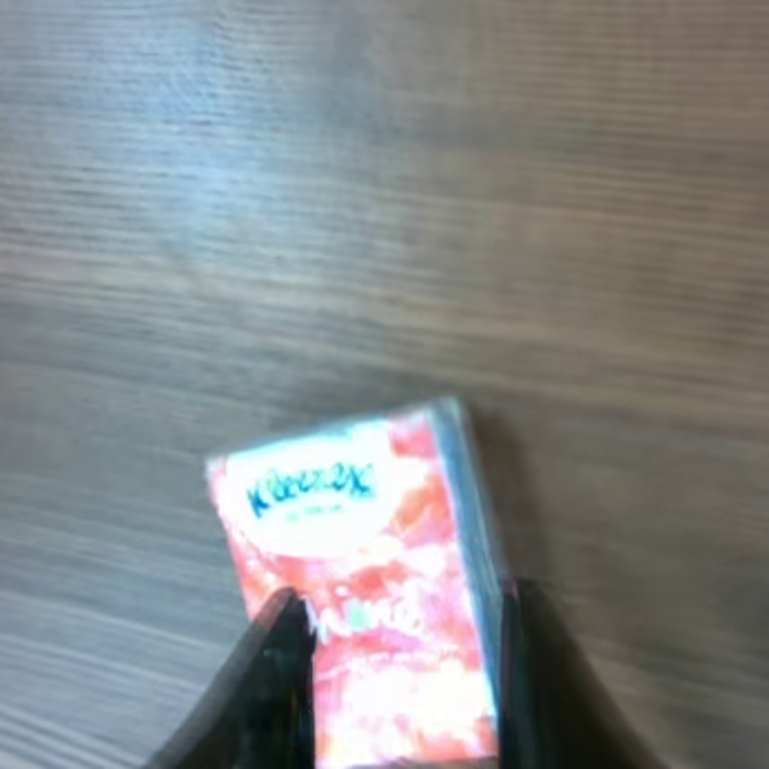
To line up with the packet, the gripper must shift left.
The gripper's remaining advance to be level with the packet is 0.03 metres.
